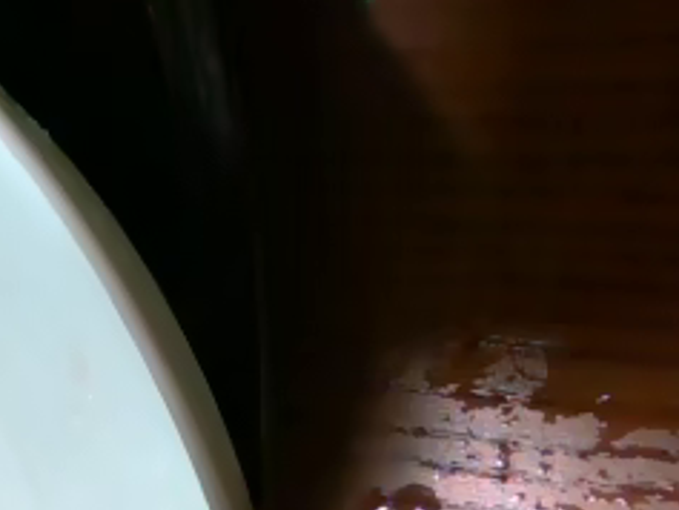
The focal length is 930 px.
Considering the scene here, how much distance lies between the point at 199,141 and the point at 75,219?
0.060 feet

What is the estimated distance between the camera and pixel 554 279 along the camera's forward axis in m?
0.108

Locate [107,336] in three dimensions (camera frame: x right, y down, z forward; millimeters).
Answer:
(-27, 9, 105)

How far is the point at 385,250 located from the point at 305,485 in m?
0.034

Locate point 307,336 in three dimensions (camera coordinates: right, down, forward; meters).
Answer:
(-0.004, 0.010, 0.116)

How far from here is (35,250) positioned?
105 millimetres

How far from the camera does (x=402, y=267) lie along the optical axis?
111 millimetres

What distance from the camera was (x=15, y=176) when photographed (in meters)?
0.103

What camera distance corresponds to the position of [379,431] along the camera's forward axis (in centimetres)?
11.8

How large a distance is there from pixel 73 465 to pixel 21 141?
4.0 centimetres

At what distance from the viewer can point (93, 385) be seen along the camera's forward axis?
107 millimetres

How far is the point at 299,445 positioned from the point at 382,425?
12 millimetres

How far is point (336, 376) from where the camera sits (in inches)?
4.61

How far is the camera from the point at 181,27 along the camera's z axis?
0.354ft

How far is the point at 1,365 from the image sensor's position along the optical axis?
0.111 meters

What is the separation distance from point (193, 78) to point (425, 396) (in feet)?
0.156

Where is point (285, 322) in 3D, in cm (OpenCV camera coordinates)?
(-0.7, 0.8, 11.6)

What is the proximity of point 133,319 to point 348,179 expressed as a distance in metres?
0.030
